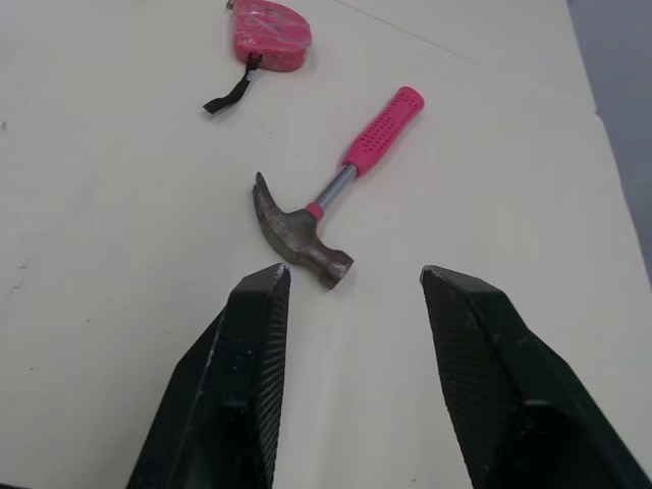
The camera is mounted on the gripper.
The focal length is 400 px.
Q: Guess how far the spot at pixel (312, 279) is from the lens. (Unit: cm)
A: Looks like 21.4 centimeters.
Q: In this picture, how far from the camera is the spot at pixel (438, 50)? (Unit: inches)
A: Roughly 14.7 inches from the viewpoint.
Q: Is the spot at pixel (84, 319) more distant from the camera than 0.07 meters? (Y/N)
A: Y
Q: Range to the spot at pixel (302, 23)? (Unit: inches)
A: The depth is 11.7 inches.
